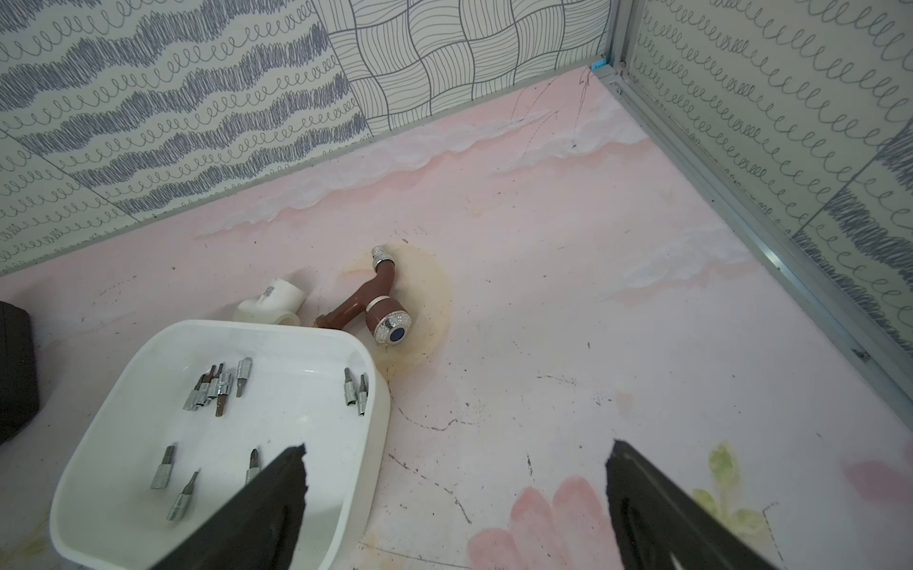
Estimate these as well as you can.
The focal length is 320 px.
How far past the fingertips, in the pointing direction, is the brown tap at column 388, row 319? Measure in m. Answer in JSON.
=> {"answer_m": 0.180}
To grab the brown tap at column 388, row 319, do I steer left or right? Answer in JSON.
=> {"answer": "left"}
